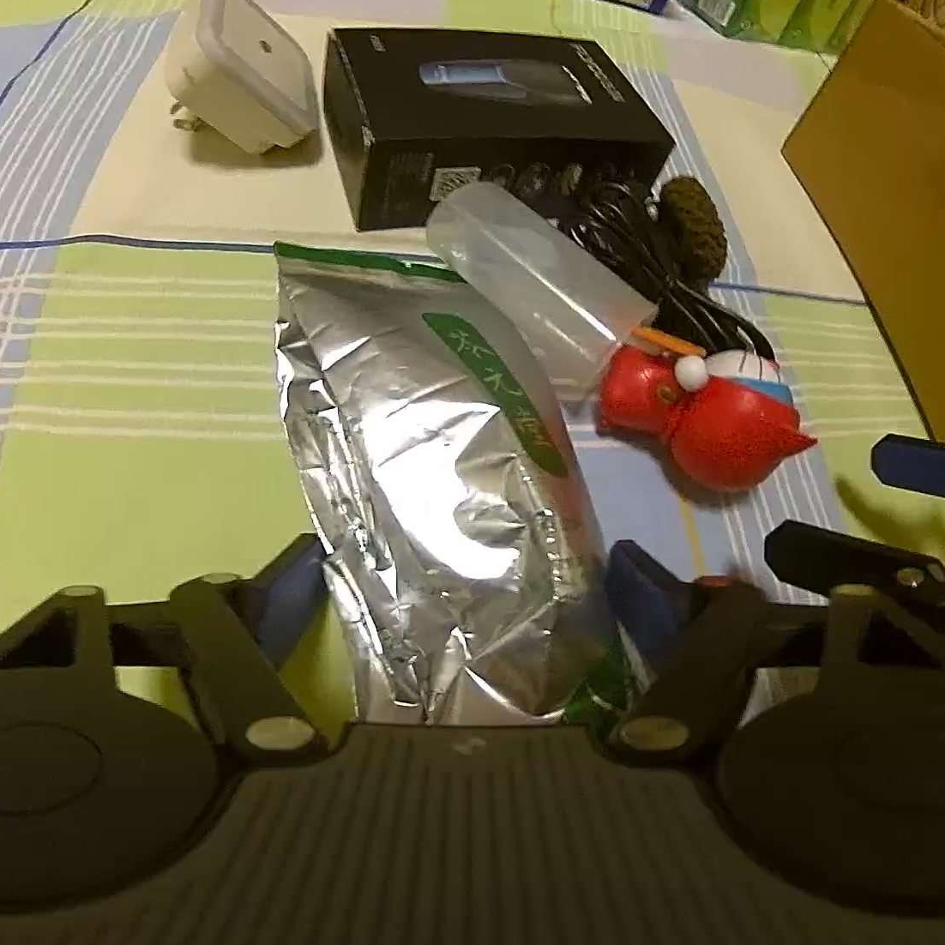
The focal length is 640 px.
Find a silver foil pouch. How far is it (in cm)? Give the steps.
Pixel: (435, 458)
Edges: (311, 514), (572, 448)
Span in the image = √((572 − 311)² + (514 − 448)²) = 269 px
Real span ≈ 6.4 cm
Distance from the camera = focal length × real span ÷ span in the image = 640 × 6.4 ÷ 269 = 15.2 cm
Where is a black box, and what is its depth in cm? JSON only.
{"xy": [425, 113], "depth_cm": 20.3}
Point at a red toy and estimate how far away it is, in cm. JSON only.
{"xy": [725, 419], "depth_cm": 17.7}
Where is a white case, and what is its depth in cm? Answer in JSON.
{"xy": [235, 67], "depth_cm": 18.9}
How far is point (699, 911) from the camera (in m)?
0.036
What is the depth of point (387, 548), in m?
0.134
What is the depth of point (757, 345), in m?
0.207
